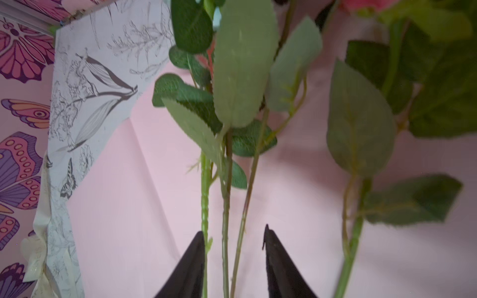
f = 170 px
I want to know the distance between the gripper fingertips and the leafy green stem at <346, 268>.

8.1cm

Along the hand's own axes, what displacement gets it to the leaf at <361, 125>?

right 6.8cm, up 5.6cm, forward 2.0cm

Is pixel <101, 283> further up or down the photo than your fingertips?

down

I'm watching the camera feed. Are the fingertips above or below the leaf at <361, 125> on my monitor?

below

